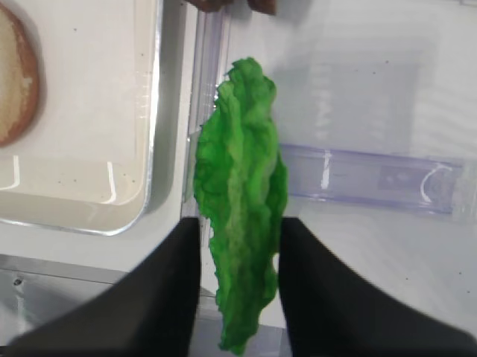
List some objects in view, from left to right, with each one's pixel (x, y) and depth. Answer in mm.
bread bun: [19, 75], 213 mm
white tray: [83, 163], 233 mm
clear plastic container: [430, 186], 229 mm

